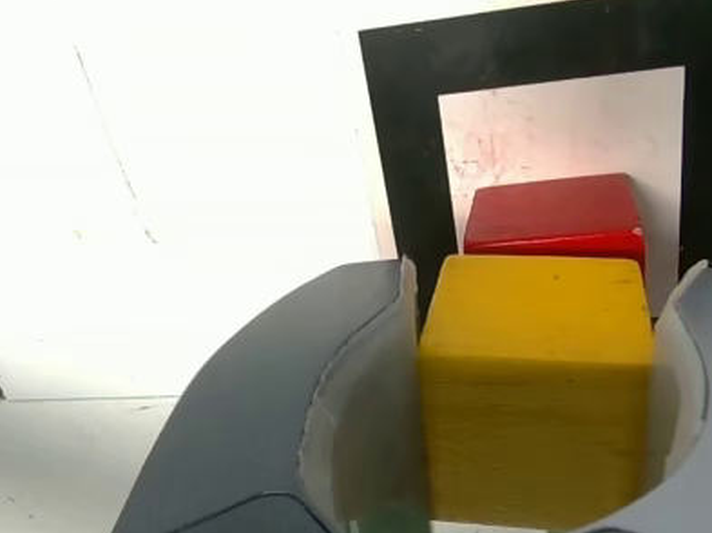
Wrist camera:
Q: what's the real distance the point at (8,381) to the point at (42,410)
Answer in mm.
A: 16 millimetres
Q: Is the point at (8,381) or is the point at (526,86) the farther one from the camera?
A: the point at (8,381)
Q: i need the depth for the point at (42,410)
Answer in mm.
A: 273 millimetres
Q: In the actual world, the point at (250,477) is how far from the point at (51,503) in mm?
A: 260 millimetres
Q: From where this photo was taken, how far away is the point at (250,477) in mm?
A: 77 millimetres
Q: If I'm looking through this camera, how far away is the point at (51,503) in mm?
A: 297 millimetres
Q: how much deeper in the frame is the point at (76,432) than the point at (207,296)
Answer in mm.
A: 42 millimetres
